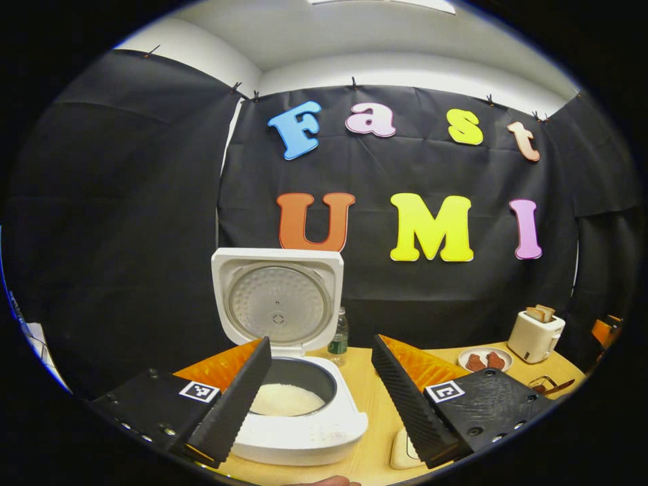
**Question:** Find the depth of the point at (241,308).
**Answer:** about 375 millimetres

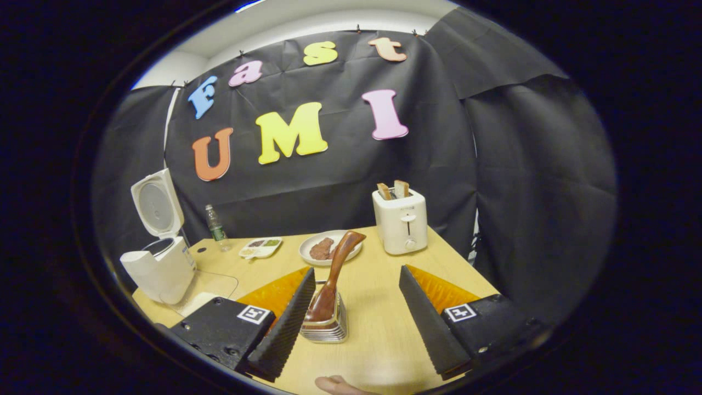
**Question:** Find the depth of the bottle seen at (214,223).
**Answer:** about 551 millimetres

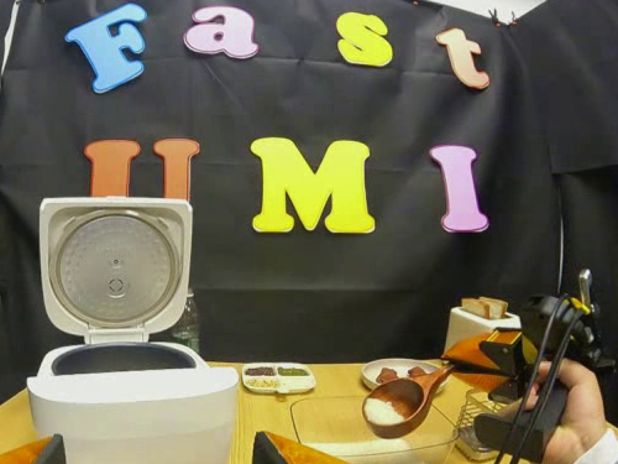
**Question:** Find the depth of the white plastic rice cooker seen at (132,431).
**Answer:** about 305 millimetres

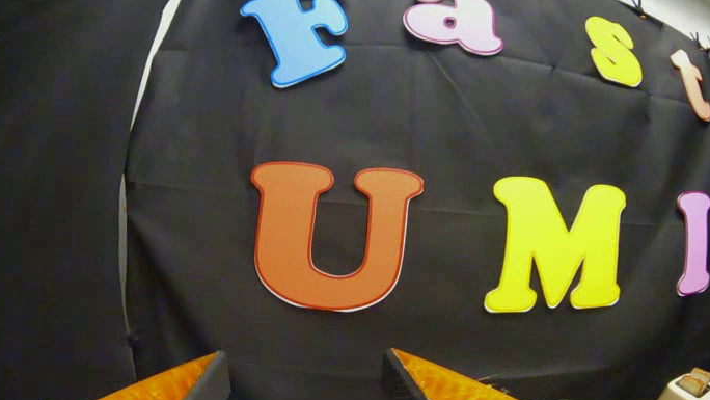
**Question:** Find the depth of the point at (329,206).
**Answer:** about 609 millimetres

